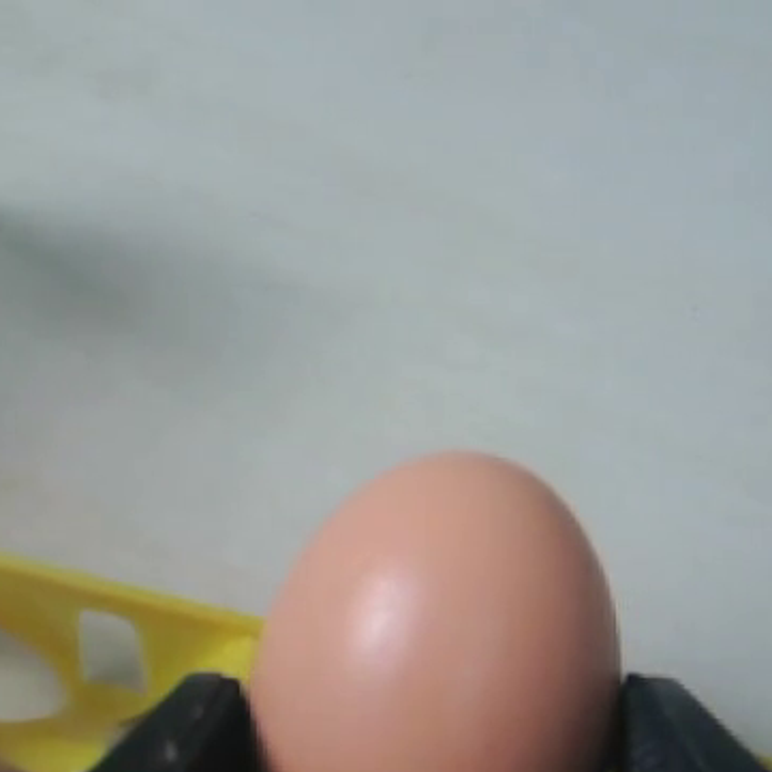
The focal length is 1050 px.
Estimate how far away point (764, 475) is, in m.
0.220
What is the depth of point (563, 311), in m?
0.231
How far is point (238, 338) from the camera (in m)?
0.215
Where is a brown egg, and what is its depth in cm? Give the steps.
Position in the image: (435, 689)
Edges: (253, 708), (612, 708)
Apparent size = 612 − 253 = 359 px
Physical size ≈ 3.8 cm
Depth = focal length × physical size ÷ apparent size = 1050 × 3.8 ÷ 359 = 11.1 cm
